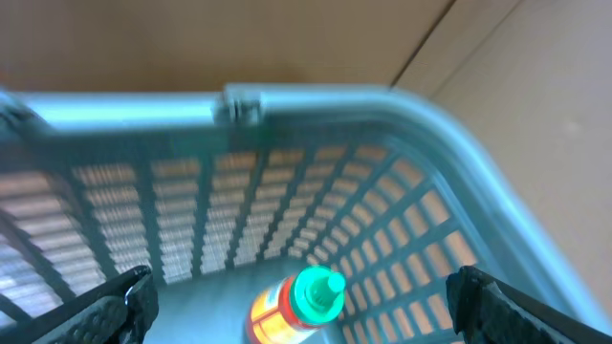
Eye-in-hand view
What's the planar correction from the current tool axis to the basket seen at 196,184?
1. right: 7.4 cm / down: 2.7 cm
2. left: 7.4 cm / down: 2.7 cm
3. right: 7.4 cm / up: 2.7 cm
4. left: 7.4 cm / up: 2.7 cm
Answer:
2.
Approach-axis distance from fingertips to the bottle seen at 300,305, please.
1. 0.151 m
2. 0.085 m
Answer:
2.
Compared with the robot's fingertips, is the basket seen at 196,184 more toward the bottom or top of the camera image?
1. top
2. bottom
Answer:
1.
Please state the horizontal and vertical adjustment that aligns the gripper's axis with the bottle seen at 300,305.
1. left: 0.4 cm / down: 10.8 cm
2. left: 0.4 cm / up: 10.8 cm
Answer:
1.
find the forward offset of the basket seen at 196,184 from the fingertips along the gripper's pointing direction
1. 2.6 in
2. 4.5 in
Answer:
2.
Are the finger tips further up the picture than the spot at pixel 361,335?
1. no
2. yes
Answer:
2.
